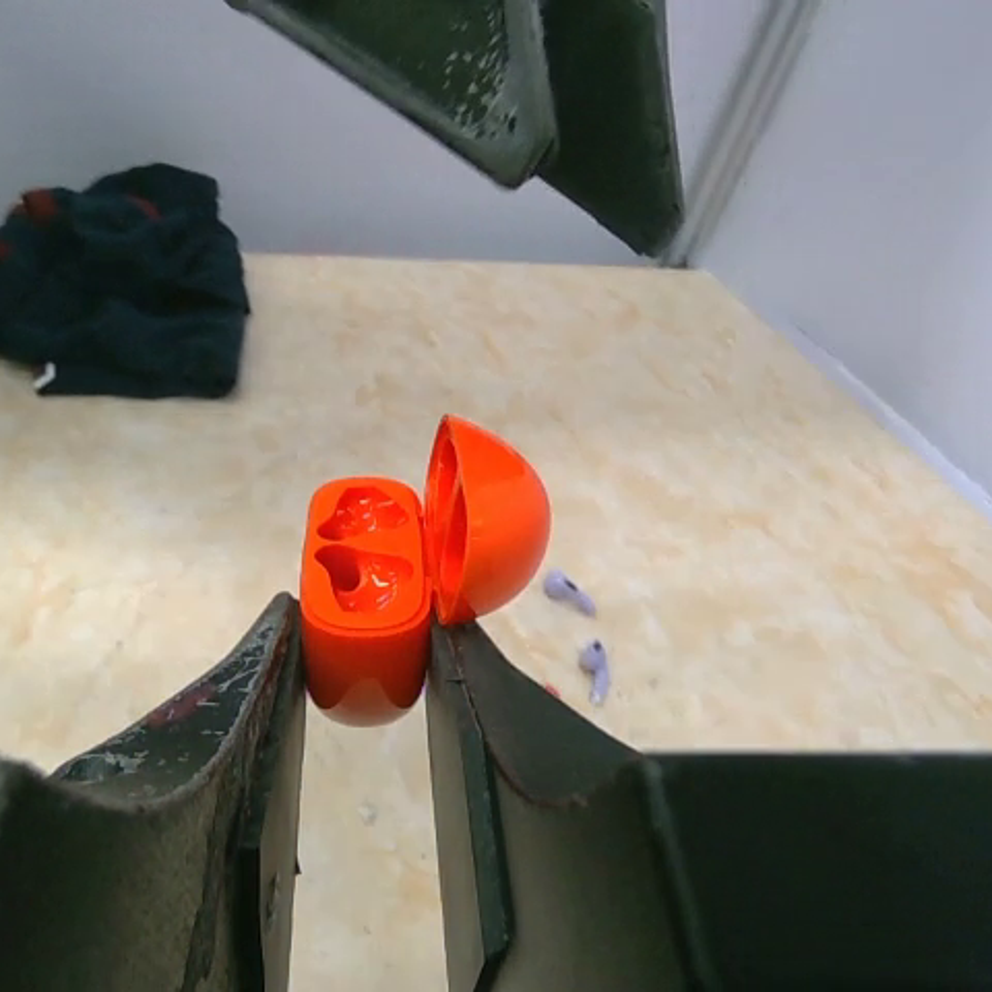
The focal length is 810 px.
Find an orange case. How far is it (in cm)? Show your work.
Location: (389, 563)
Edges: (304, 659), (509, 447)
Size in pixels = √((509 - 304)² + (659 - 447)²) = 295 px
Real size ≈ 4.7 cm
Depth = focal length · real size / size in pixels = 810 · 4.7 / 295 = 12.9 cm
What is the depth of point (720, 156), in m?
0.833
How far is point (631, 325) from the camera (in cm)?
74.2
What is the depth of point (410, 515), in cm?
14.3
